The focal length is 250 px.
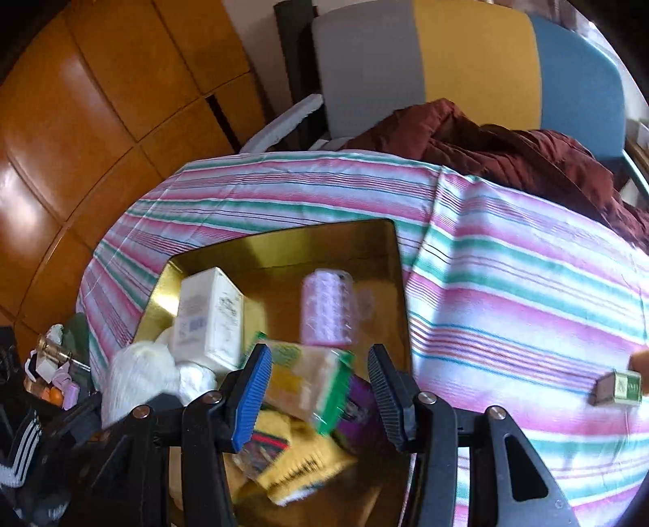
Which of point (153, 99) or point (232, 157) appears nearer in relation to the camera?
point (232, 157)

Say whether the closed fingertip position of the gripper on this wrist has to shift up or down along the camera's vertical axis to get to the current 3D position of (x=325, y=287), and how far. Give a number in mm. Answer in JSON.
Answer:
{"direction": "up", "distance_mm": 33}

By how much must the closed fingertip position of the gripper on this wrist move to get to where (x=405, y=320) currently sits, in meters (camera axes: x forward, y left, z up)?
(0.024, -0.054, 0.013)

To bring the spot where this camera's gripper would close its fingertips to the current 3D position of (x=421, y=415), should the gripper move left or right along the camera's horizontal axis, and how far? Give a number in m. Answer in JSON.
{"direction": "right", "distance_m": 0.035}

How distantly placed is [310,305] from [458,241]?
174 mm

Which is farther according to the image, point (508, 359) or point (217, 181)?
point (217, 181)

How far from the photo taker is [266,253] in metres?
0.262

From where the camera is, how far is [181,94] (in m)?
0.690

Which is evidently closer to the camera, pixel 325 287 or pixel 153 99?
pixel 325 287

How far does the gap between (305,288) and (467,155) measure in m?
0.354

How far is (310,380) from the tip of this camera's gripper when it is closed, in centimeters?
2.3

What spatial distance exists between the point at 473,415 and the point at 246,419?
84 mm

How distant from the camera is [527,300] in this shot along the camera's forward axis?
0.173 metres

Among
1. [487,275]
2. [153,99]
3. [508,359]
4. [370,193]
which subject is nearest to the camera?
[508,359]

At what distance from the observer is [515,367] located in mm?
149

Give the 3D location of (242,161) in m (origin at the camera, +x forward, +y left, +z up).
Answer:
(0.494, 0.171, 0.272)

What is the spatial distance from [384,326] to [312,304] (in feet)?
0.208

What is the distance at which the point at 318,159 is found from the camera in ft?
1.286

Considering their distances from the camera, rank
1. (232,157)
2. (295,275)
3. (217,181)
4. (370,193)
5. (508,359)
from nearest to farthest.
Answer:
(508,359) < (295,275) < (370,193) < (217,181) < (232,157)

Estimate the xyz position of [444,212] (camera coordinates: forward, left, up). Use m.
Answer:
(0.257, -0.147, 0.082)

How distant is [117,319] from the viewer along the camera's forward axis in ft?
1.115

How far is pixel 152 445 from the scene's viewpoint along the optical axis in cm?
5.3

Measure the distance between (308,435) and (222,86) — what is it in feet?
4.265

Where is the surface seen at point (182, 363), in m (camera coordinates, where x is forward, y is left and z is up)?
(0.182, 0.116, -0.068)

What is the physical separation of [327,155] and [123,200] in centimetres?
78.2

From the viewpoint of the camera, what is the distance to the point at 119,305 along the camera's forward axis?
36.1 cm

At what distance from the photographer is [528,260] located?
19.2cm
